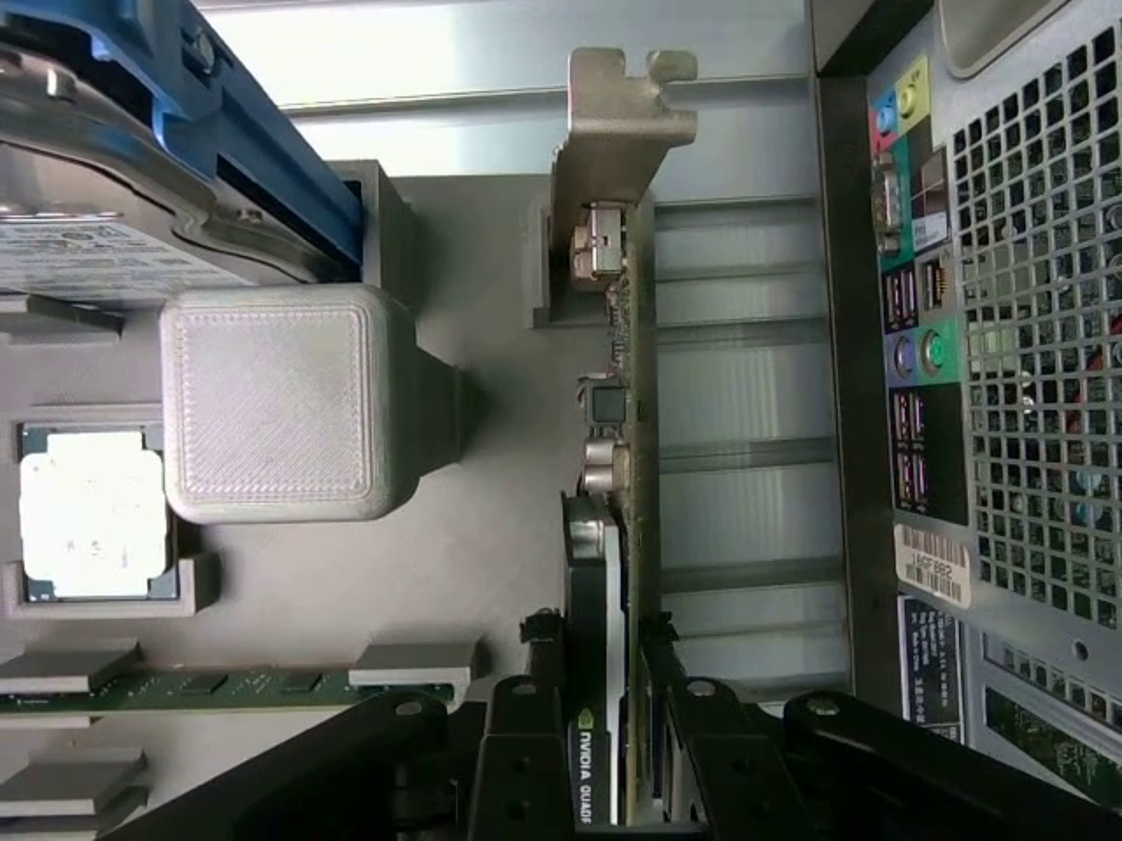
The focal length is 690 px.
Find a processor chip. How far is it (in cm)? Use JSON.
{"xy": [93, 508], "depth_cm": 20.4}
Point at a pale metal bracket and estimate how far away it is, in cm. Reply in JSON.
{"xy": [617, 158], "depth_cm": 11.2}
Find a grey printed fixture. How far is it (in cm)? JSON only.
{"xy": [418, 664], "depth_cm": 20.1}
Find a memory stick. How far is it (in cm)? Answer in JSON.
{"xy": [177, 703], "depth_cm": 19.7}
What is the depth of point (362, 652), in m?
0.22
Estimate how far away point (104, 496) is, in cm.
20.4
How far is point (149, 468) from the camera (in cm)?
20.4
